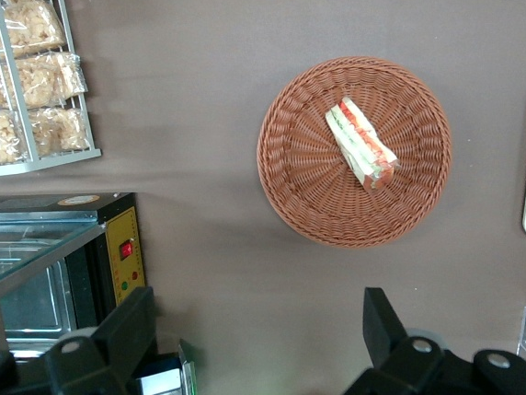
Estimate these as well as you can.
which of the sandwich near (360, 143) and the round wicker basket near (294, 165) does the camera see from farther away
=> the round wicker basket
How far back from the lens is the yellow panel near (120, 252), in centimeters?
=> 56.7 centimeters
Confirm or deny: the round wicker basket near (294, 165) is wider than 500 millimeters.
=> no
